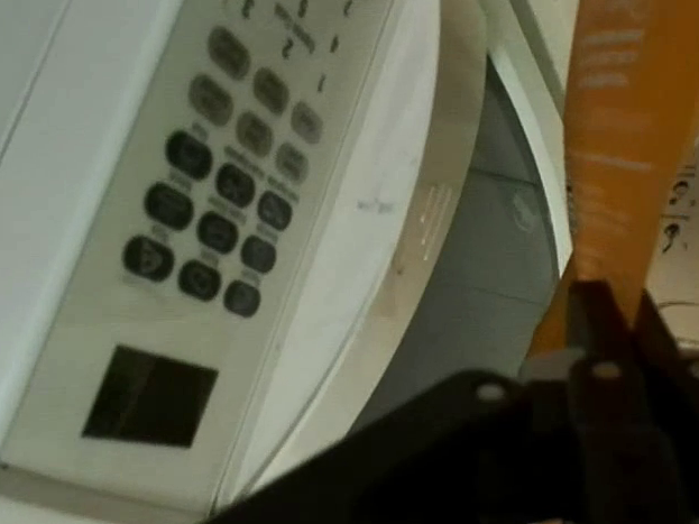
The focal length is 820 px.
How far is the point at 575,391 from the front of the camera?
0.390 ft

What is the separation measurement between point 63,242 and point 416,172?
100 mm

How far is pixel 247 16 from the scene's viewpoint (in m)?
0.186

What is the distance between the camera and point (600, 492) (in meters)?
0.089

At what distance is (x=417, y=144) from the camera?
0.229 meters

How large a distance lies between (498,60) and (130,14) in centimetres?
18.6

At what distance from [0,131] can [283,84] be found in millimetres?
63

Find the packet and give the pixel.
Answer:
(656,40)

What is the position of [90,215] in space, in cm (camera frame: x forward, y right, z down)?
(16.3, -4.8, -0.9)

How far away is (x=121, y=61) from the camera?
0.166 metres

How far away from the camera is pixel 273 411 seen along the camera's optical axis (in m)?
0.222

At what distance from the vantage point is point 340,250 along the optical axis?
229 millimetres

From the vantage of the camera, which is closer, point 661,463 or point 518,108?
point 661,463

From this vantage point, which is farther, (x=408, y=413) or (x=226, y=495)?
(x=226, y=495)

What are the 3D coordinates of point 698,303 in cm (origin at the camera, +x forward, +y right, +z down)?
(26.4, 11.7, 1.4)

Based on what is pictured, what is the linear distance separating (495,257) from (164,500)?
22.9cm

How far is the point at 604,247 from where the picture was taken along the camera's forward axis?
161 millimetres

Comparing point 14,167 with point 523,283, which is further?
point 523,283
